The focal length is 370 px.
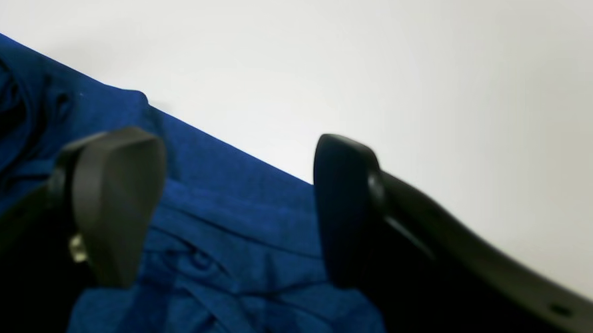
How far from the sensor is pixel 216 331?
20.5 cm

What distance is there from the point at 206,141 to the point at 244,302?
0.106 metres

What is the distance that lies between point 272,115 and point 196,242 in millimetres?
99

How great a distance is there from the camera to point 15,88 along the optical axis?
0.227m

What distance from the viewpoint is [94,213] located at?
0.237 ft

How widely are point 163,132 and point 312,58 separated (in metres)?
0.117

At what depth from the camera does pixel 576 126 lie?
0.277 metres

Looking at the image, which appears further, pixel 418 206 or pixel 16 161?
pixel 16 161

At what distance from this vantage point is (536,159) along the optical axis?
267mm

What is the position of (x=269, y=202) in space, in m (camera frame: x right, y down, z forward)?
(-0.018, 0.023, 0.234)

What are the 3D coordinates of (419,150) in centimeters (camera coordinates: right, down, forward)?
(8.0, -1.0, 25.8)

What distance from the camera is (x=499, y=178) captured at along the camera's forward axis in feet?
0.853

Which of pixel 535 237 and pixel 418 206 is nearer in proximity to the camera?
pixel 418 206

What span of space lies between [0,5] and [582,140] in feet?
1.403

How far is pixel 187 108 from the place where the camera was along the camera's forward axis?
246 mm

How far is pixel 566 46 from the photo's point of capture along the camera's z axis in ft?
0.963

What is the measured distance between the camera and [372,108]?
26.2 cm

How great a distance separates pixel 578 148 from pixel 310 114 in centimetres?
18.1

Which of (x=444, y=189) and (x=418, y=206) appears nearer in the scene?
(x=418, y=206)

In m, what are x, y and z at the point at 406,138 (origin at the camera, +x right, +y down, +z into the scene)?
(0.073, -0.019, 0.260)

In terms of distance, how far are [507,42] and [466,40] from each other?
0.030 m
